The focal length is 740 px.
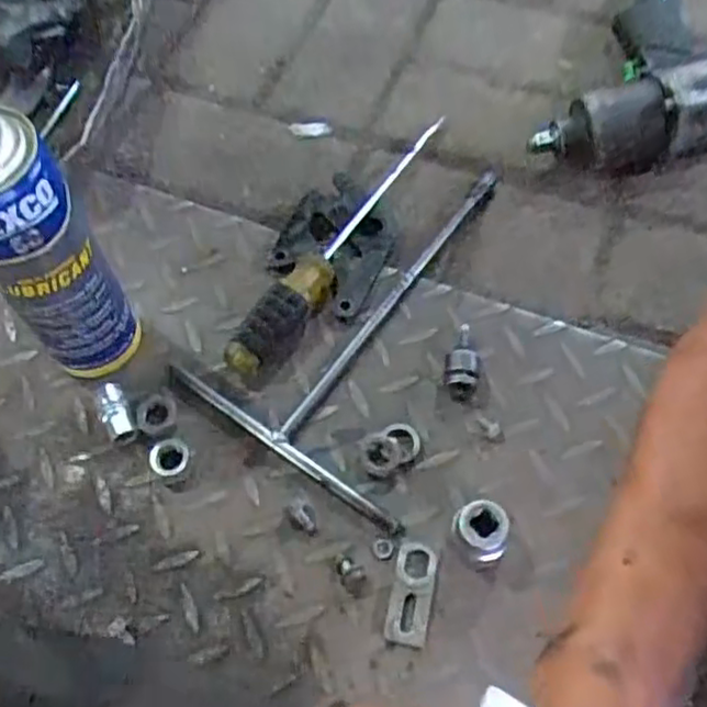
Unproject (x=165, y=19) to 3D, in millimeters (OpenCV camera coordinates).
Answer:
(-182, -323, 713)

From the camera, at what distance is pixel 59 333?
46.8cm

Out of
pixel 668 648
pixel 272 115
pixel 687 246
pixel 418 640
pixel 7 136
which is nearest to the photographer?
pixel 668 648

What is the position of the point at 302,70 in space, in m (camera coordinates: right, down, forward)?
(-0.050, -0.275, 0.717)

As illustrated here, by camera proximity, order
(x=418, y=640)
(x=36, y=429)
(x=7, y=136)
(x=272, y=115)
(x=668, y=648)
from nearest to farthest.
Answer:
(x=668, y=648) < (x=7, y=136) < (x=418, y=640) < (x=36, y=429) < (x=272, y=115)

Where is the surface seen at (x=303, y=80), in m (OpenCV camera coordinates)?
(-0.050, -0.272, 0.735)

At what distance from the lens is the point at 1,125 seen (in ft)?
1.22

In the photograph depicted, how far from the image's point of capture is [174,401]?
1.679 ft

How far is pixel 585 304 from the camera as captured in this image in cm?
55.8

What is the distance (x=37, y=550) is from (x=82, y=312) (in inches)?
6.17

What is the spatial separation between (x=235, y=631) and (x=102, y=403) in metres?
0.18

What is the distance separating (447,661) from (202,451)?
8.02 inches

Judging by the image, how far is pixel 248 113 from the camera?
63.9cm

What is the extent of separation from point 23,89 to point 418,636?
55.8cm

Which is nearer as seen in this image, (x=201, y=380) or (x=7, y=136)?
(x=7, y=136)

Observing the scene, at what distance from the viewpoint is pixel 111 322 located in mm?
489

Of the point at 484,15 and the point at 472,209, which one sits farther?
the point at 484,15

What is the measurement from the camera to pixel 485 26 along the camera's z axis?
0.70m

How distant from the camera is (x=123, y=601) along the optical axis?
1.506 ft

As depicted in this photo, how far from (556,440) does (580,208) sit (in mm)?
205

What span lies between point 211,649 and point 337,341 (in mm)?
222

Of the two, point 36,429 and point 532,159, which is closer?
point 36,429

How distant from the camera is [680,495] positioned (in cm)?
31.1
